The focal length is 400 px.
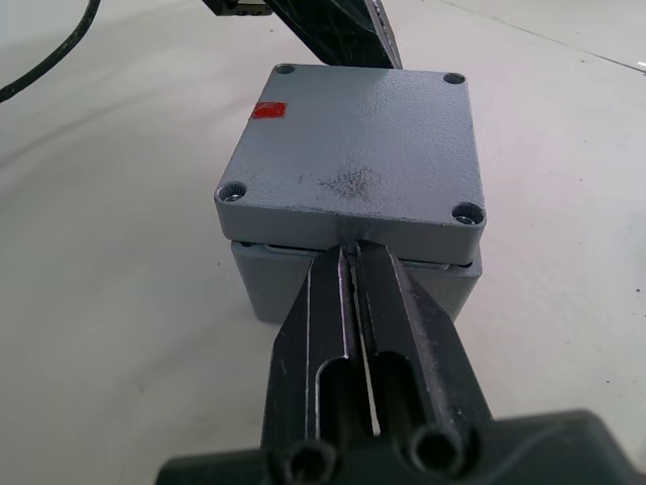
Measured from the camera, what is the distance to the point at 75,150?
18.5cm

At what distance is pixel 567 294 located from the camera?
14.5cm

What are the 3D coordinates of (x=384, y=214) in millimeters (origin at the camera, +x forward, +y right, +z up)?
(94, 14, 6)

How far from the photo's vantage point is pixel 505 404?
11.8cm

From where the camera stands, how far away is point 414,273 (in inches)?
4.12

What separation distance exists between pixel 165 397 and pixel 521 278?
5.11 inches

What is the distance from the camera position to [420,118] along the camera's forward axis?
12.0 centimetres

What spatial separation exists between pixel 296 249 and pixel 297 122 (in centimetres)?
3.9

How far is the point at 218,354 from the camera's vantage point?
0.123 m

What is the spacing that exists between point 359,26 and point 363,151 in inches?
2.15

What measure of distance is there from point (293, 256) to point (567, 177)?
0.505 feet

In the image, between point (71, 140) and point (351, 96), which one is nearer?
point (351, 96)

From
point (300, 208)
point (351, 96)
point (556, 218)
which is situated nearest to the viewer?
point (300, 208)

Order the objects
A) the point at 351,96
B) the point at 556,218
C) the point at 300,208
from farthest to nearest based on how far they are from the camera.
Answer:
the point at 556,218 > the point at 351,96 > the point at 300,208

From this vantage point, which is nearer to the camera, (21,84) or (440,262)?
(440,262)

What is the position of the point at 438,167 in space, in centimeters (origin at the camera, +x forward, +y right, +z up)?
(10.5, 3.0, 2.0)

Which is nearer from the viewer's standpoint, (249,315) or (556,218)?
(249,315)

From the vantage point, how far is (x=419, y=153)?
10.9 centimetres

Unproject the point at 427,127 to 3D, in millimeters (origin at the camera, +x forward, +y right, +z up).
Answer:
(117, 30, 33)

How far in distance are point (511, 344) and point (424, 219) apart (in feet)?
0.221

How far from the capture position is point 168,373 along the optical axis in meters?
0.119

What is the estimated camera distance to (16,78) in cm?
21.6

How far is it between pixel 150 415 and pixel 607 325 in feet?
0.502
